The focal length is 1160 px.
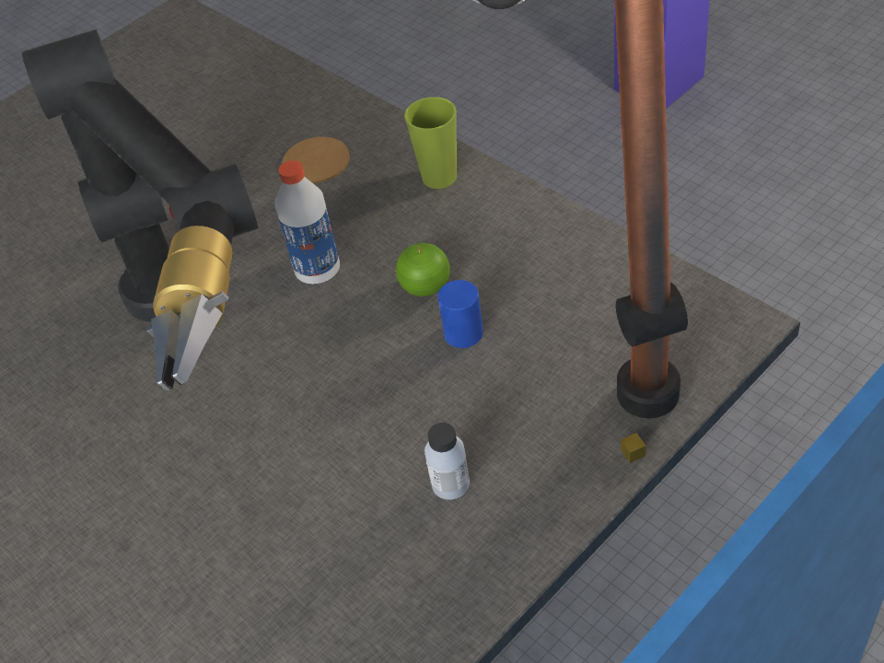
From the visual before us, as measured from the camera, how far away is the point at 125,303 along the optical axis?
152.5 centimetres

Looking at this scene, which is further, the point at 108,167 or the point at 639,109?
the point at 108,167

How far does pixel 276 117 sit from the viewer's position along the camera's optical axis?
179.2 cm

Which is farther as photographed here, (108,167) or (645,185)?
(108,167)

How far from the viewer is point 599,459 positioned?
1318 mm

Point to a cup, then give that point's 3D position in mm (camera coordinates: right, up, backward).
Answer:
(434,139), at (-11, 258, -1567)

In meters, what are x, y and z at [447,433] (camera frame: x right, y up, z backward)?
(0.006, -0.109, -1.246)

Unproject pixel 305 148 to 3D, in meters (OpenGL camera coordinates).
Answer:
(-0.203, 0.271, -1.729)

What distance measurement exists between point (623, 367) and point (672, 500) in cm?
80.5

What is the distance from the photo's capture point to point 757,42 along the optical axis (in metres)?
2.934

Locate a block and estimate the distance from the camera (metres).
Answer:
(633, 447), 1.298 metres

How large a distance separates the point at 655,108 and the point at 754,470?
1.196m

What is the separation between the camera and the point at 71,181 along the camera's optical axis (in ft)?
5.719

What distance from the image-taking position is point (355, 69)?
3.042 meters

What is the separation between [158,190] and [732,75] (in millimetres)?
1917

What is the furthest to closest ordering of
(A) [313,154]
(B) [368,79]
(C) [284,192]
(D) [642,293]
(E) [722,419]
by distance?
(B) [368,79]
(E) [722,419]
(A) [313,154]
(C) [284,192]
(D) [642,293]

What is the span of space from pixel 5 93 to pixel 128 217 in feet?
6.473

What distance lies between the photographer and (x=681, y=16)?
2641 mm

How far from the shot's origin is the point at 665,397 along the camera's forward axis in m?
1.323
